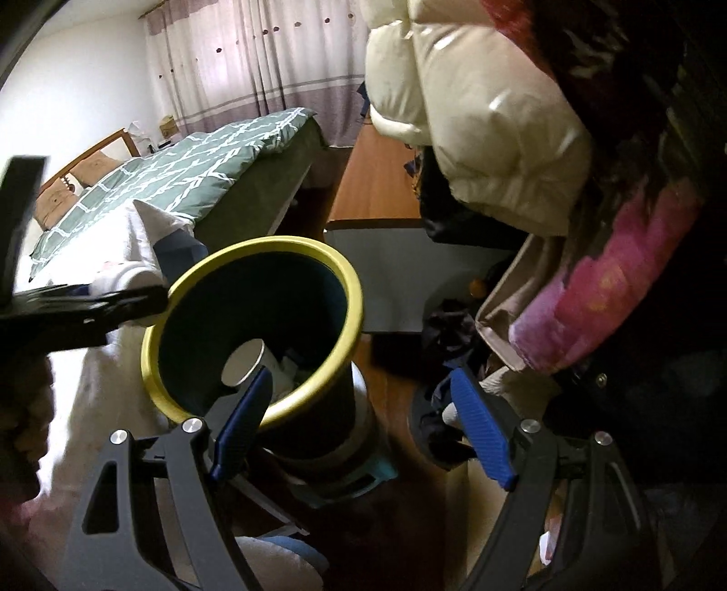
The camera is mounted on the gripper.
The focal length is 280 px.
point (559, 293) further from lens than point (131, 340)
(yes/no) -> no
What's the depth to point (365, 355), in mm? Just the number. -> 955
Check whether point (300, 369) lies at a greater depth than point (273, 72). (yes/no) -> no
